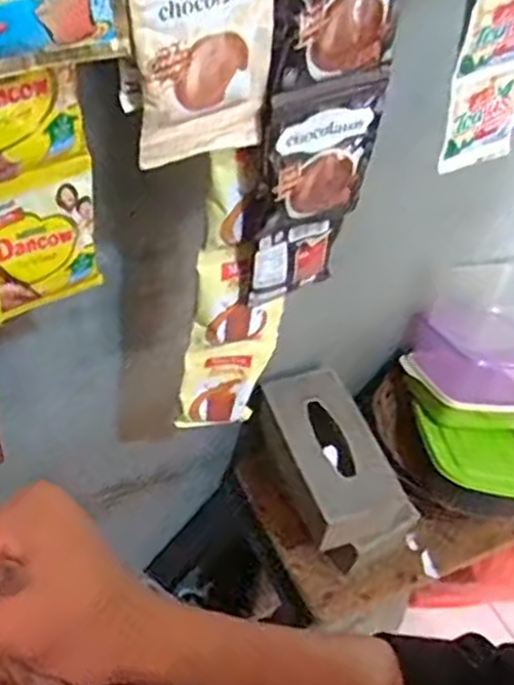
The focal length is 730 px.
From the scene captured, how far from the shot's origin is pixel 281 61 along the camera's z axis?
487 mm

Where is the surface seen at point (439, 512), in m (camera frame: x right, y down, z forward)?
(0.258, 0.246, 1.098)

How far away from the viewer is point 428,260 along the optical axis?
1.19 metres

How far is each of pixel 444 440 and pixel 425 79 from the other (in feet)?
1.54

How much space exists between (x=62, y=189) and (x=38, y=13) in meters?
0.14

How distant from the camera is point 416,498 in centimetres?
109.8

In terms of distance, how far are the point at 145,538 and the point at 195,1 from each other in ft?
3.10

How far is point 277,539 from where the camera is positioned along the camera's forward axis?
1.10 m

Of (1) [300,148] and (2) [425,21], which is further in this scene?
(2) [425,21]

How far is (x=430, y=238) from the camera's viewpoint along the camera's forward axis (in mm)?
1152

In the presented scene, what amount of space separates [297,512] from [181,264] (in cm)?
43.4

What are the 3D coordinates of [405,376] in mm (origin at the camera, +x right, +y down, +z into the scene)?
(227, 54, 1185)

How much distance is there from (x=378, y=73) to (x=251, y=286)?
8.17 inches

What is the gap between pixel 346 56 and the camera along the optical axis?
50.6cm

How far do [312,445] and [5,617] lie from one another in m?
0.75

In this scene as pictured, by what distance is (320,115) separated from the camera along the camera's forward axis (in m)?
0.54

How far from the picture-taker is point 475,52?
590 mm

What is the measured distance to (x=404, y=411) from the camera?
3.841ft

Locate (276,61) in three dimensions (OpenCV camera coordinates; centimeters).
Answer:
(1.1, -18.5, 48.9)
